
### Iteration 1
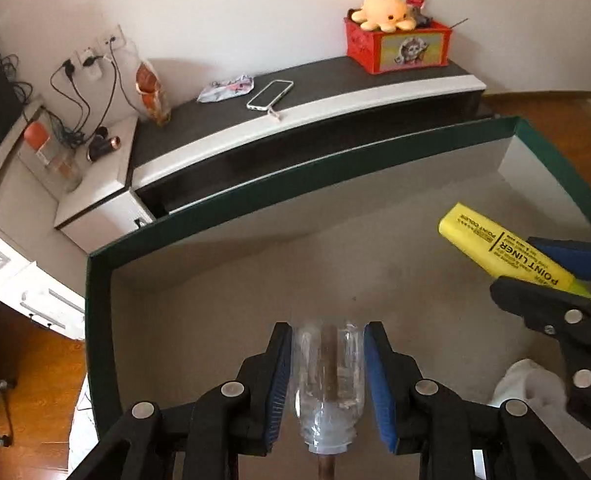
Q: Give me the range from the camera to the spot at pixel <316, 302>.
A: 16 centimeters
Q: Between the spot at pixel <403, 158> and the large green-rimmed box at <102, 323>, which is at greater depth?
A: The spot at pixel <403, 158>
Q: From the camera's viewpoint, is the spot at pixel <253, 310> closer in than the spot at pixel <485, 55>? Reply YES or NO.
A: YES

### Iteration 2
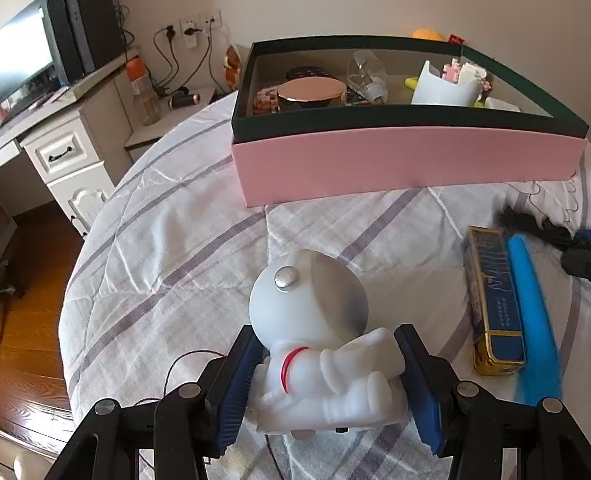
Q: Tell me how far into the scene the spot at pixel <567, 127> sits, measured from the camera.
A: 15 centimeters
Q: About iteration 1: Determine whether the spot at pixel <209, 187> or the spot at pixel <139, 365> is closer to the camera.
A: The spot at pixel <139, 365>
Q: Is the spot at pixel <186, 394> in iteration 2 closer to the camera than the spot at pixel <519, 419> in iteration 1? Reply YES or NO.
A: NO

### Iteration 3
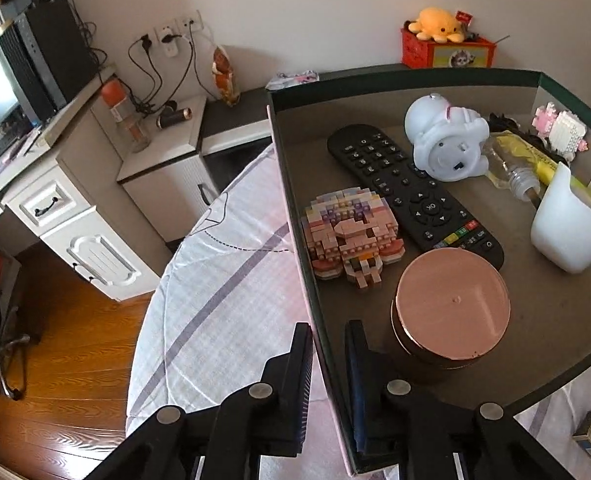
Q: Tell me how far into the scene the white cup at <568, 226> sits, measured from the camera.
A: 12 centimeters
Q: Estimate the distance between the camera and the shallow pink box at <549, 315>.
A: 12 centimeters
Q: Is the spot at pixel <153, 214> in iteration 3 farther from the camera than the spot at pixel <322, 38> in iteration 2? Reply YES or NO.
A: YES
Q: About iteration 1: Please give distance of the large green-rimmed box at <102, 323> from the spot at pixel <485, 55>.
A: 168 centimeters
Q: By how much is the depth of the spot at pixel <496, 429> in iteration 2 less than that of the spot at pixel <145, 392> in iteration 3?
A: 10 centimeters
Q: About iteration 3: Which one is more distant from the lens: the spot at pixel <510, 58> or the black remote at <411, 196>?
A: The spot at pixel <510, 58>
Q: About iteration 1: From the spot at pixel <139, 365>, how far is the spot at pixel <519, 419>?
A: 16 centimeters
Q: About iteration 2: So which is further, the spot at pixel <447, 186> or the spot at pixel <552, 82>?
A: The spot at pixel <552, 82>
